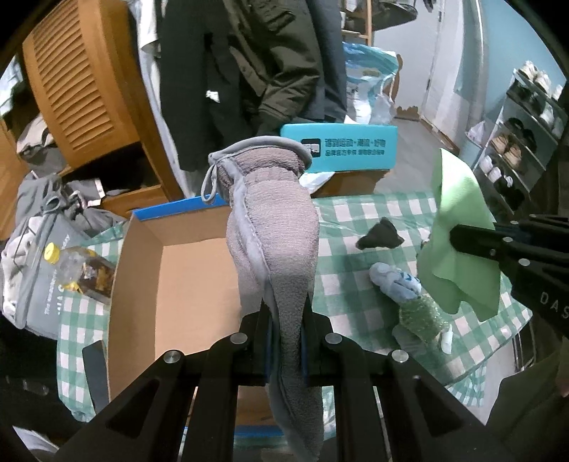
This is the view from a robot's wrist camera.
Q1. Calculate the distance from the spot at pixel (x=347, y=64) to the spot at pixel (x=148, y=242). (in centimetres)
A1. 64.5

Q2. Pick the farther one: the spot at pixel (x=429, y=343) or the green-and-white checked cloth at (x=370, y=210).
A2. green-and-white checked cloth at (x=370, y=210)

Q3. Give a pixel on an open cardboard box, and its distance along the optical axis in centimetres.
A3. (x=185, y=284), 34.9 cm

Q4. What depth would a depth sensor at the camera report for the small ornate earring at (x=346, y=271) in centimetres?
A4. not in the image

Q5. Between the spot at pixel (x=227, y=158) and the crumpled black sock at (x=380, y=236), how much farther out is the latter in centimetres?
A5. 22.8

